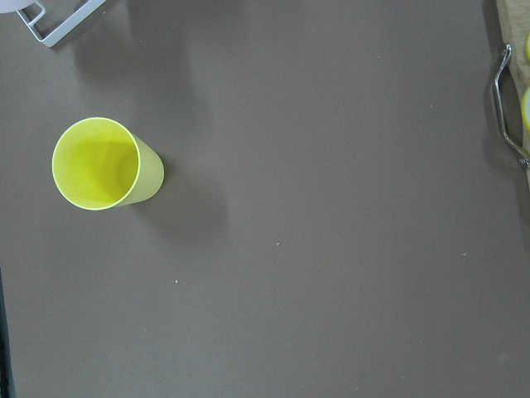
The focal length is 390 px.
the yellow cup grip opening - 83 mm
